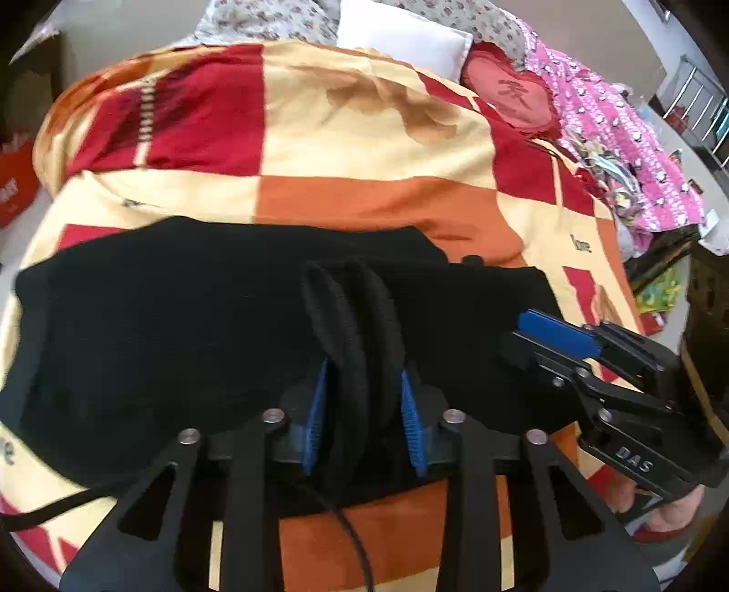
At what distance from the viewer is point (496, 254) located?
0.753 ft

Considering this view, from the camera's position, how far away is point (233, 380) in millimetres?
111

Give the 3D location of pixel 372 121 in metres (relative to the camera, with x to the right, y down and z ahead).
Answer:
(0.011, -0.172, 0.235)

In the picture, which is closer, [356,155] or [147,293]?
[147,293]

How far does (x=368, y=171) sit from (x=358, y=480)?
0.760 ft

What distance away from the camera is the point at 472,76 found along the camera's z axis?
0.618 m

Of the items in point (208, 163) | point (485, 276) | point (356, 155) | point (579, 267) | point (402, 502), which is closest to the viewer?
point (402, 502)

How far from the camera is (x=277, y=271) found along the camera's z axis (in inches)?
5.39

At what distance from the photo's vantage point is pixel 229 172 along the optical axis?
7.67 inches

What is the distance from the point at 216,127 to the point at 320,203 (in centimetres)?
13.6

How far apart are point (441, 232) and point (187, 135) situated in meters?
0.248

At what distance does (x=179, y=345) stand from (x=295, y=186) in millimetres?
151

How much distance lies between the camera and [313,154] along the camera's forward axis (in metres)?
0.224

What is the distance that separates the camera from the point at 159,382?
0.319 feet

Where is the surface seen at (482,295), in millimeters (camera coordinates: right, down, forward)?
(73, -2, 158)

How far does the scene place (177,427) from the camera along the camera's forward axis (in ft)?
0.305

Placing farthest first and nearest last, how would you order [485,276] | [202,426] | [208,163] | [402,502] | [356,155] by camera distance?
[356,155]
[208,163]
[485,276]
[402,502]
[202,426]

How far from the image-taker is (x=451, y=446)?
0.070 meters

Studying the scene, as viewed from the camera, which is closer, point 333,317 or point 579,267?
point 333,317

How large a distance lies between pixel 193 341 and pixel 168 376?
21 mm

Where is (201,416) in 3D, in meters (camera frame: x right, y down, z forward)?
(-0.069, 0.051, 0.099)

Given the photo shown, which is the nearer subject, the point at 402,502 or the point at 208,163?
the point at 402,502
